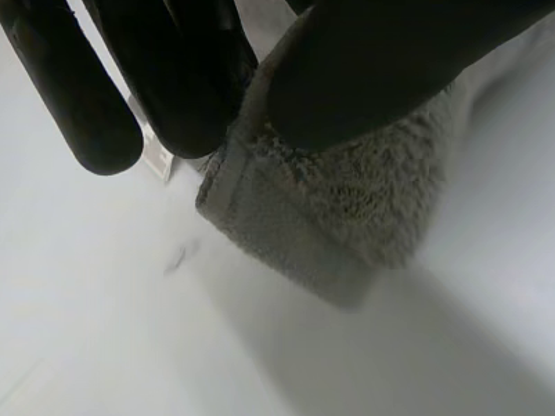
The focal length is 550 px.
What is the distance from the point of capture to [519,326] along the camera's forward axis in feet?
0.734

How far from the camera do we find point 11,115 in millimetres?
536

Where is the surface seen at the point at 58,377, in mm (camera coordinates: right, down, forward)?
(-133, 103, 331)

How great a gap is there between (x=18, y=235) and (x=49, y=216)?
35 mm

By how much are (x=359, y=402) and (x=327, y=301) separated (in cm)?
4.7

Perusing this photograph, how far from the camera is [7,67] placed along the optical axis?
0.606 m

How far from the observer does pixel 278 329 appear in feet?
0.889

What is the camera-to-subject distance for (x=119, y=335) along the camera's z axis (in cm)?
32.0

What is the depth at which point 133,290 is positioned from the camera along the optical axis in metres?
0.329

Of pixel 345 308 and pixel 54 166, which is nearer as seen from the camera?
pixel 345 308

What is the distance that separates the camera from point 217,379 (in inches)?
10.91

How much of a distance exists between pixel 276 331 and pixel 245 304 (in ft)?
0.077

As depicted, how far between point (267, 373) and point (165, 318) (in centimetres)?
7.4

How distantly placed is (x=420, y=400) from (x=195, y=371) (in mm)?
114

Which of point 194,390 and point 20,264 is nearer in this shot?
point 194,390

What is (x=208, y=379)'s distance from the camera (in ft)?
0.918

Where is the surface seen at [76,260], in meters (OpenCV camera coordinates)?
(-0.137, 0.036, 0.369)

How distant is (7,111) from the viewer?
0.546m

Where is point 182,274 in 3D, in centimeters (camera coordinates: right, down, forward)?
(-5.5, 3.8, 31.5)
